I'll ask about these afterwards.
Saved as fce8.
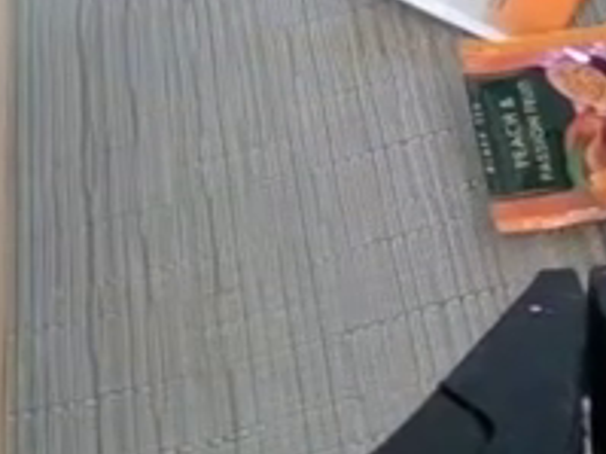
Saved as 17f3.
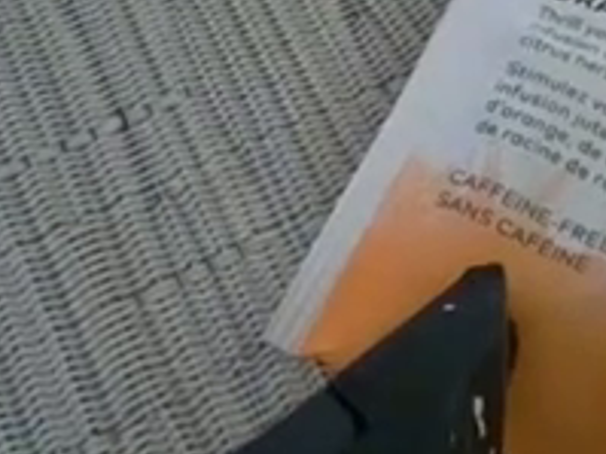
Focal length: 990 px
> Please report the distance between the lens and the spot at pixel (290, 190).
about 11.3 centimeters
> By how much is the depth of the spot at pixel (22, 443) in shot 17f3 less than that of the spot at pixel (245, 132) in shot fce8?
20.1 centimeters
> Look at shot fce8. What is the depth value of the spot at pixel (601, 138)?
about 27.1 centimeters
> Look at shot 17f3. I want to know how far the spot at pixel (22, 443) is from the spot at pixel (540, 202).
about 5.7 centimeters
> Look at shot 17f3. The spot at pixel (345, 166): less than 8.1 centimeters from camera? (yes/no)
no
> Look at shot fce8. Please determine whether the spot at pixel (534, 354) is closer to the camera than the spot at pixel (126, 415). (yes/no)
yes
